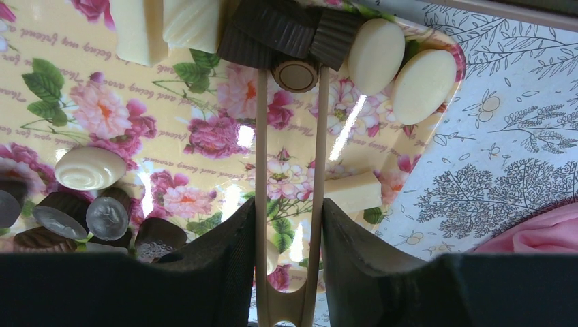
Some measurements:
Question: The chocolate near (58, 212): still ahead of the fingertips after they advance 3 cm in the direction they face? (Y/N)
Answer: N

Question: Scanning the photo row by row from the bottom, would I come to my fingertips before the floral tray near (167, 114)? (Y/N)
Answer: Y

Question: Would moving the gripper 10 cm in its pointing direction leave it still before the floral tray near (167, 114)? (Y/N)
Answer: N

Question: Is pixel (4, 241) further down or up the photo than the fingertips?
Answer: down

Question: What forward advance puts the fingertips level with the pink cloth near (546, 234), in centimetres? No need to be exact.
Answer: 2 cm

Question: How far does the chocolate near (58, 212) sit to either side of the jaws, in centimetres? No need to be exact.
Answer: 14 cm left

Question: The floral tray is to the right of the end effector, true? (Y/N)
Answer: N

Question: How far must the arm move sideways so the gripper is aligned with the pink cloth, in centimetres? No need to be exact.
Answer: 19 cm right

